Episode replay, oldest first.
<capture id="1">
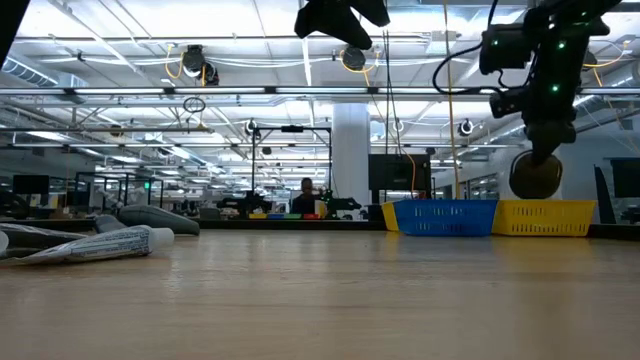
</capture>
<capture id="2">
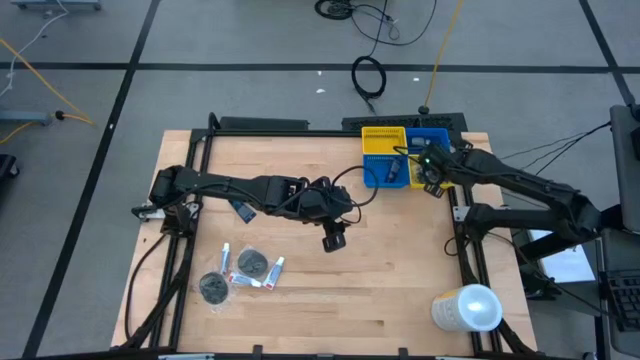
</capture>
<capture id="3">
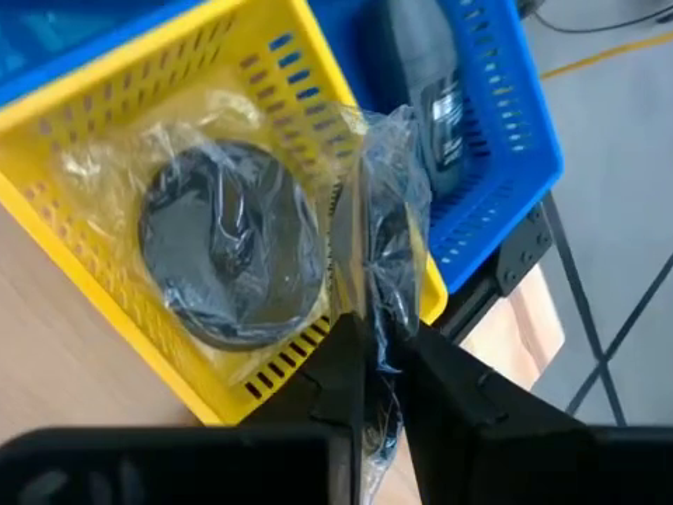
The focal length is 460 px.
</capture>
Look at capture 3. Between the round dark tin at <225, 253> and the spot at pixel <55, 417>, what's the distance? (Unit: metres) 0.094 m
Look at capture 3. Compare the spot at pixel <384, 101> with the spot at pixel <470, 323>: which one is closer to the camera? The spot at pixel <384, 101>
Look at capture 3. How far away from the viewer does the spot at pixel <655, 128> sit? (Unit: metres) 2.120 m
